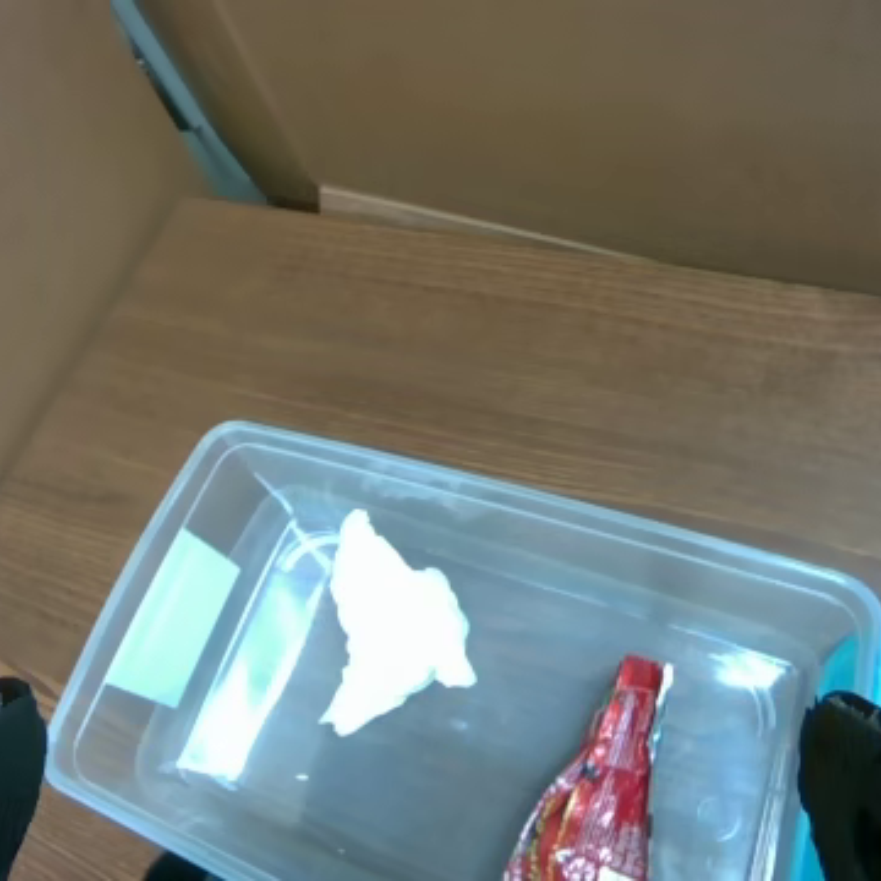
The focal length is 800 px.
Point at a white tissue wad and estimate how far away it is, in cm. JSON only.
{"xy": [400, 613], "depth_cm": 39.3}
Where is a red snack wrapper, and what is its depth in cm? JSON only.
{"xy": [583, 843], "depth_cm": 34.4}
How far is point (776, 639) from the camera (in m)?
0.367
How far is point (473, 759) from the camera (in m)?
0.400
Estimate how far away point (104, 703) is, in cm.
37.0
